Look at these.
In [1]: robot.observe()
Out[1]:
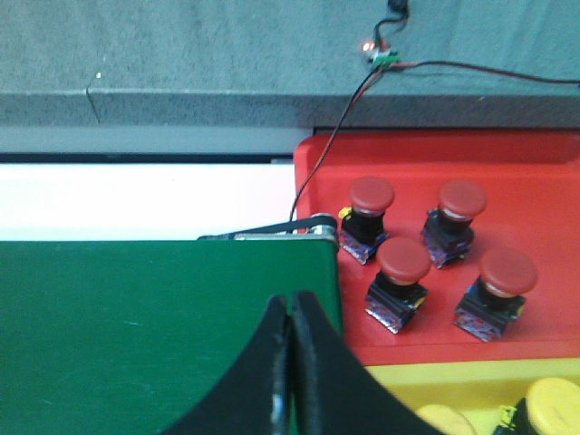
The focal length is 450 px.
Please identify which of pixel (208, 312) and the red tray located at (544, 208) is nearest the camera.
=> pixel (208, 312)
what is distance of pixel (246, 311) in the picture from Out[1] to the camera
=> 29.8cm
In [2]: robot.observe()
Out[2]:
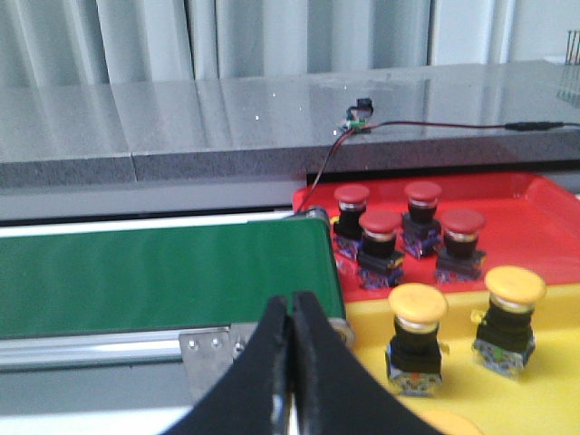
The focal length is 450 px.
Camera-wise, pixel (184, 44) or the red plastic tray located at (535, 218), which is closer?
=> the red plastic tray located at (535, 218)
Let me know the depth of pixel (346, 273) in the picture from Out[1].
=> 40.1cm
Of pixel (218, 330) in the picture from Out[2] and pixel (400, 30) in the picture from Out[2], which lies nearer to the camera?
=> pixel (218, 330) in the picture from Out[2]
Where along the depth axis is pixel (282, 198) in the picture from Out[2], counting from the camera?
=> 61.3cm
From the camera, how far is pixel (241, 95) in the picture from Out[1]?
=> 43.3cm
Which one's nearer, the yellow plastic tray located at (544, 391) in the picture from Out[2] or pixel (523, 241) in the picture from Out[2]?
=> the yellow plastic tray located at (544, 391) in the picture from Out[2]
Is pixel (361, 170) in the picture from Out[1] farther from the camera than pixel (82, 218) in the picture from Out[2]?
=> no
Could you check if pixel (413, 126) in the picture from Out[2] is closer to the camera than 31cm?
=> no
